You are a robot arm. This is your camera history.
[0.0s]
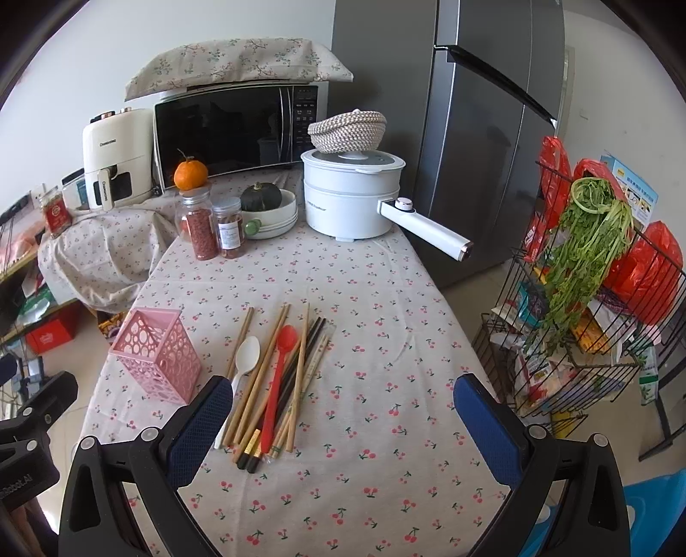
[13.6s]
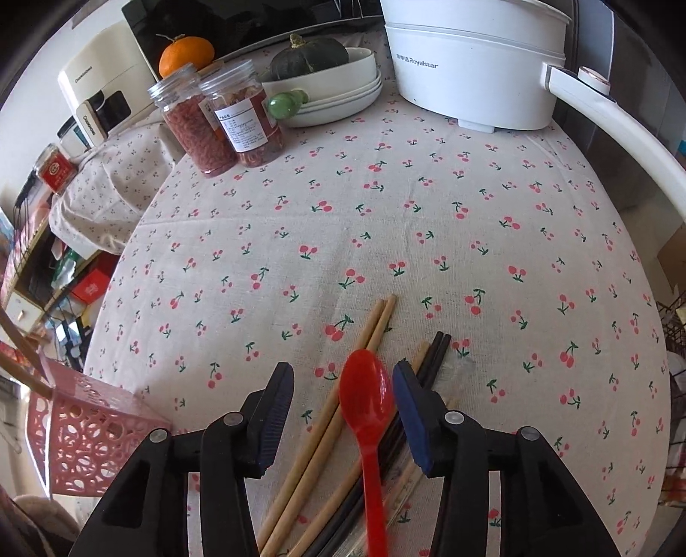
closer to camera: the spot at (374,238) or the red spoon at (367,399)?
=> The red spoon at (367,399).
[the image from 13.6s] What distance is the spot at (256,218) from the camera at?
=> 21.4 cm.
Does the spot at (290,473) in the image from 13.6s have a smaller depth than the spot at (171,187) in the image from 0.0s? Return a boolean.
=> True
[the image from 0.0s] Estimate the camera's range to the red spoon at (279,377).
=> 30.9 cm.
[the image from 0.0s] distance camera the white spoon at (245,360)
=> 32.4 cm.
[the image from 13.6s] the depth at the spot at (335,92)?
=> 21.8 cm.
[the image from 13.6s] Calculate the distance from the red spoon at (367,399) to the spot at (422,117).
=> 30.0 cm.
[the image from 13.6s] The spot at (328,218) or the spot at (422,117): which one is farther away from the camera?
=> The spot at (422,117).
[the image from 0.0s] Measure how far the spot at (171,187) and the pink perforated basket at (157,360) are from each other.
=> 54.7 cm.
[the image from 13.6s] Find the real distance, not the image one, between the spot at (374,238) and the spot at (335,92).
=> 18.7 cm.
